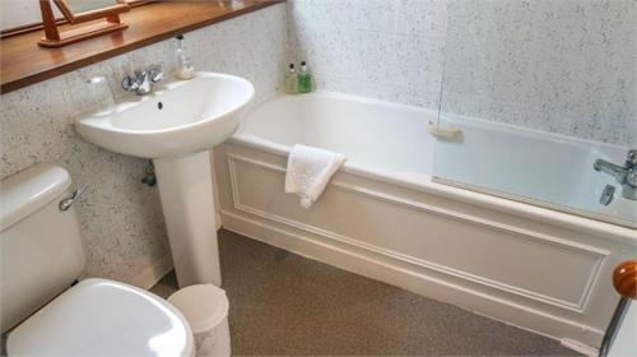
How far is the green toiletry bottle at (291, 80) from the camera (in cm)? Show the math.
Opposite edges: (291, 63), (291, 94)
True size ≈ 16.8 cm
Apparent size = 94 − 63 = 31 px
Focal length ≈ 470 px
Distance = focal length × true size ÷ apparent size = 470 × 16.8 ÷ 31 = 254.7 cm
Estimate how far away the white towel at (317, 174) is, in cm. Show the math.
Opposite edges: (341, 153), (302, 207)
True size ≈ 26.6 cm
Apparent size = √((341 − 302)² + (207 − 153)²) = 67 px
Distance = focal length × true size ÷ apparent size = 470 × 26.6 ÷ 67 = 186.6 cm
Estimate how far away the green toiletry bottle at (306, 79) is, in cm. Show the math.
Opposite edges: (304, 60), (305, 93)
True size ≈ 17.6 cm
Apparent size = √((305 − 304)² + (93 − 60)²) = 33 px
Distance = focal length × true size ÷ apparent size = 470 × 17.6 ÷ 33 = 250.7 cm
